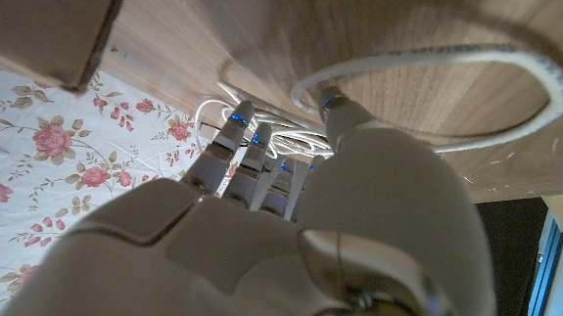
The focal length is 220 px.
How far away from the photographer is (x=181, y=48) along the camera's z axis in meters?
0.182

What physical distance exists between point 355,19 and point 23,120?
587mm

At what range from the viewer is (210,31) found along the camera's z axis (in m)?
0.139

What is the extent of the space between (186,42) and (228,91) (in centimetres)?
7.2

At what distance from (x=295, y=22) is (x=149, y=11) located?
10.6cm

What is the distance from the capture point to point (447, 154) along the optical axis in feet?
0.653

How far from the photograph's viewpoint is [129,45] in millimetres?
225

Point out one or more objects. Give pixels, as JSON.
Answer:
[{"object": "cable", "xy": [539, 67]}]

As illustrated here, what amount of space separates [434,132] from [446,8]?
112 mm

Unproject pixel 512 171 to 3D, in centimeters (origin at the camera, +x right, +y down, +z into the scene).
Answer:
(18.9, 1.1, 18.7)

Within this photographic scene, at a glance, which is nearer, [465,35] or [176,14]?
[465,35]

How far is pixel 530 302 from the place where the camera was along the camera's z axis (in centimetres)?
115.3

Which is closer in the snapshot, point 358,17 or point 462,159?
point 358,17

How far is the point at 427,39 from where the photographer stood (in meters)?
0.089

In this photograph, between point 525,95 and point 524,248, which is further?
point 524,248

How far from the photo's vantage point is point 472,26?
0.078m

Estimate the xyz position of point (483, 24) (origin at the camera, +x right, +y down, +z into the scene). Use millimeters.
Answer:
(67, -41, 76)

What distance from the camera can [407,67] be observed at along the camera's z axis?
0.109m
